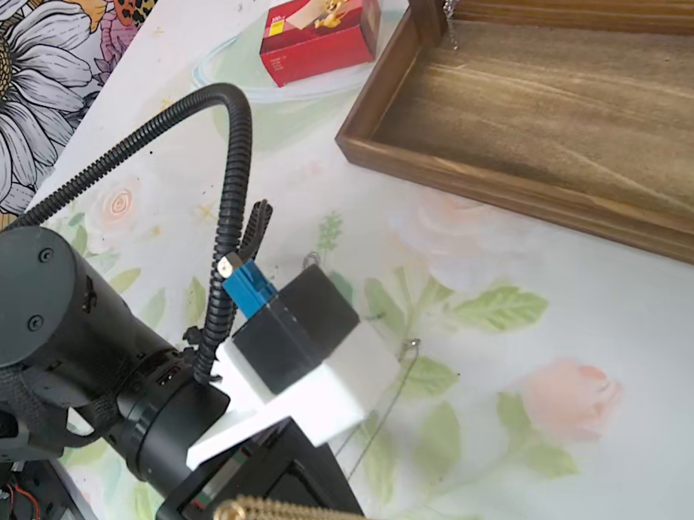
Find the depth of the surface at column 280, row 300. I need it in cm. 16.4 centimeters
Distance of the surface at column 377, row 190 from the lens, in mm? 439 millimeters
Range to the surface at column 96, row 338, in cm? 20.0 centimeters
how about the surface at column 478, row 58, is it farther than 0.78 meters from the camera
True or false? false
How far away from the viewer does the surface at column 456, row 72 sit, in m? 0.452 meters
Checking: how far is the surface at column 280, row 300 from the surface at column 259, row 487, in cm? 8.3 centimeters
